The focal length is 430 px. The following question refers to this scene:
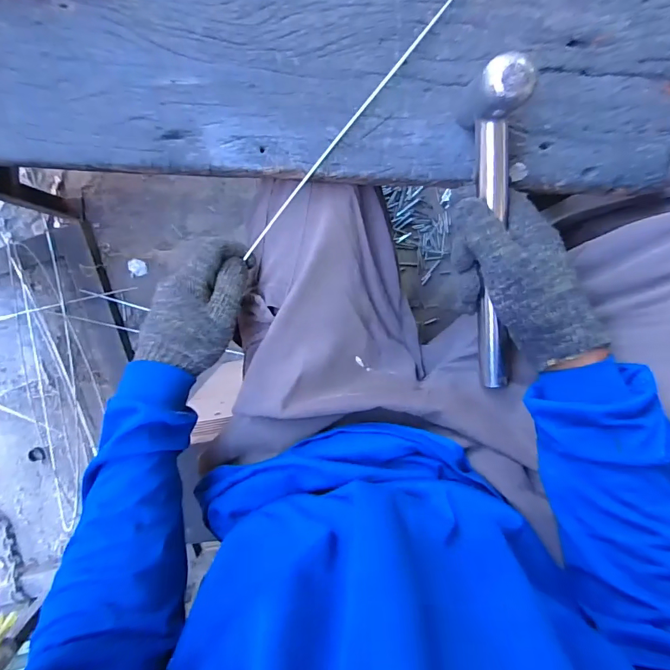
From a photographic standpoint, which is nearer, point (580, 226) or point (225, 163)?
point (225, 163)

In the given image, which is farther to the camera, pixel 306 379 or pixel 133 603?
pixel 306 379

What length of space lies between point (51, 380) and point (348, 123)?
2.625ft

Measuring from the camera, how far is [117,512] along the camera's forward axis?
0.330m

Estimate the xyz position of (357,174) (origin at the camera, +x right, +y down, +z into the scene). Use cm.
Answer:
(2.0, -15.1, 39.1)

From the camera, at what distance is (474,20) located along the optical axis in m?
0.360

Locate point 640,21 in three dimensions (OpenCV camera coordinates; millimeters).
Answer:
(263, -272, 358)

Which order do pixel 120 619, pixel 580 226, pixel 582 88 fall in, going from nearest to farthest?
1. pixel 120 619
2. pixel 582 88
3. pixel 580 226

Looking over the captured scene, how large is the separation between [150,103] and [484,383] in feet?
1.319

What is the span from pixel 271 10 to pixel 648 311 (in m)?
0.408

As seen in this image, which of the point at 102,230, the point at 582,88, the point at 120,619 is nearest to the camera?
the point at 120,619

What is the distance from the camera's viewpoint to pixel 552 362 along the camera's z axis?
33.0 centimetres

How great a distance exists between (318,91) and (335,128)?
0.036 metres

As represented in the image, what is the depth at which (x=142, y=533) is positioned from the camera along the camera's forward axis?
33.2 cm

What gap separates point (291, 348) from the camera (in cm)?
40.4

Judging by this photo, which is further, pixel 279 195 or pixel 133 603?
pixel 279 195

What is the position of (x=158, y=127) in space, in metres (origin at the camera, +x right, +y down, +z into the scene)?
(-0.167, -0.196, 0.381)

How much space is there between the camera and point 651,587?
30.7 cm

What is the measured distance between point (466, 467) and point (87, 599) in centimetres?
30.1

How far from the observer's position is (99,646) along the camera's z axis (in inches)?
11.72

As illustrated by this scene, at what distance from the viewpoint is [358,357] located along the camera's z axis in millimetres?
445

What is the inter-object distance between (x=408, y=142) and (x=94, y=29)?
307 millimetres

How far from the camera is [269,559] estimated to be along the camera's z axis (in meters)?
0.324
